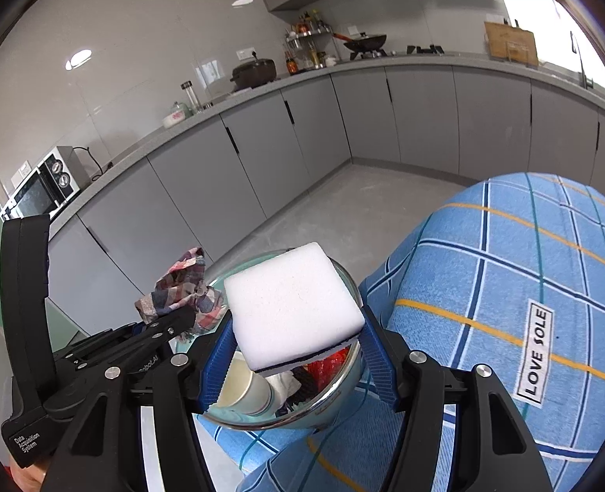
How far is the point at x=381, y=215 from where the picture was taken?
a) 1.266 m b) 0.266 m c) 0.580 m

a

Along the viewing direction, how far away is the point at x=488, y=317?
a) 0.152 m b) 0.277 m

a

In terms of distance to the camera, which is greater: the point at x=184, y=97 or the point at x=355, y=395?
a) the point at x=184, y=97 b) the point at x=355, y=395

a

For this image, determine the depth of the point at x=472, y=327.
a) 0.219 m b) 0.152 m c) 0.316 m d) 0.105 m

b

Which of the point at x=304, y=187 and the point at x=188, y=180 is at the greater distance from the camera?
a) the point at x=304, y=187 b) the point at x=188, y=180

a

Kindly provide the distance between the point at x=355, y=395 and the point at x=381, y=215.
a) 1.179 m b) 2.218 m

a

